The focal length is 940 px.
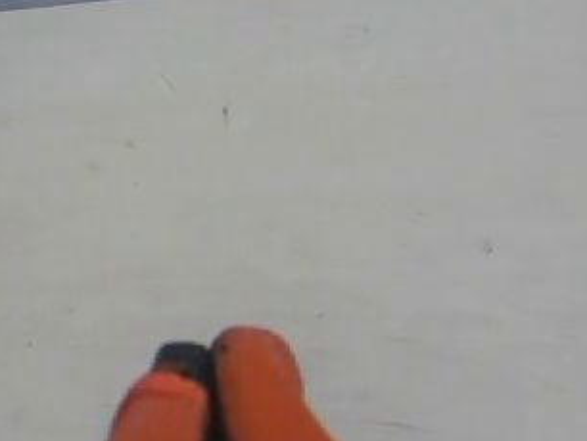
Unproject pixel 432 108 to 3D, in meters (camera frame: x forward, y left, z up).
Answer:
(0.508, -0.073, 0.060)

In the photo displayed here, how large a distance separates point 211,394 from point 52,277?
0.33 metres

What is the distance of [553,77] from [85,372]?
0.989 ft

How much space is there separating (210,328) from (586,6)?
34.1 centimetres

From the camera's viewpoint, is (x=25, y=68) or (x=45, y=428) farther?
(x=25, y=68)

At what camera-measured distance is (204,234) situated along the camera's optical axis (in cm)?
43.6

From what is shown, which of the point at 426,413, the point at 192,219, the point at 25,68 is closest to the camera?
the point at 426,413

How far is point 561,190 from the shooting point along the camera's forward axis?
44.4 cm

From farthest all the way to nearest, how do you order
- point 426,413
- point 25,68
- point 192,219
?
point 25,68
point 192,219
point 426,413

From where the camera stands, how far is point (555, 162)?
0.46 meters

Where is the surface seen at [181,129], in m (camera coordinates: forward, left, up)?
(0.511, 0.061, 0.050)

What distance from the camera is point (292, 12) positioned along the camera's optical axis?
614 millimetres

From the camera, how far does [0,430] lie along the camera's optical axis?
35.1 cm

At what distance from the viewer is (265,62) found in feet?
1.85

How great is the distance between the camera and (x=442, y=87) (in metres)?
0.53

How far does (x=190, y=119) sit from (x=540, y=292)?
21.4 centimetres

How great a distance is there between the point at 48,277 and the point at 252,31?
247mm

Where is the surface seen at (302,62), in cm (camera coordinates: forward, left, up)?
(56.1, -0.5, 9.4)

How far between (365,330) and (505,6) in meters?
0.30

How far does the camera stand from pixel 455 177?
1.505ft

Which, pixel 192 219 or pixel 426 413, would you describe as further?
pixel 192 219

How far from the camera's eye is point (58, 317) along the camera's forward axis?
397mm
